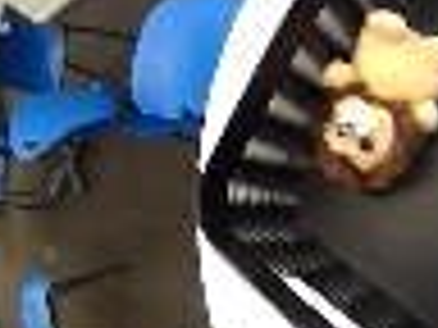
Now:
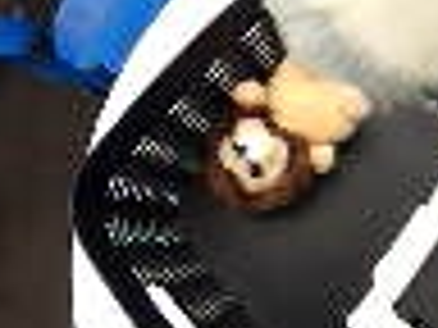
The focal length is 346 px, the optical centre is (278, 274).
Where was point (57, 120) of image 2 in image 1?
[160, 177]
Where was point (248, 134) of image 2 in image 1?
[349, 111]
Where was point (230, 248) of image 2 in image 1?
[355, 234]
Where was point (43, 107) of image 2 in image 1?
[143, 167]
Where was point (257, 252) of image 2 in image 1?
[385, 230]
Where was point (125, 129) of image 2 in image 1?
[234, 132]
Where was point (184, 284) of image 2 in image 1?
[320, 274]
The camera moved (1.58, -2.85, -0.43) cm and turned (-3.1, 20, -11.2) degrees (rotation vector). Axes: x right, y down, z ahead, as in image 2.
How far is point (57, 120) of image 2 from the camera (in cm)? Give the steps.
Same point in image 1: (160, 177)
Lens distortion: too large to triangulate
Depth ≈ 152.4 cm
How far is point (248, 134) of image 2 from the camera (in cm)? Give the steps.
Same point in image 1: (349, 111)
Lens distortion: too large to triangulate
Depth ≈ 26.2 cm
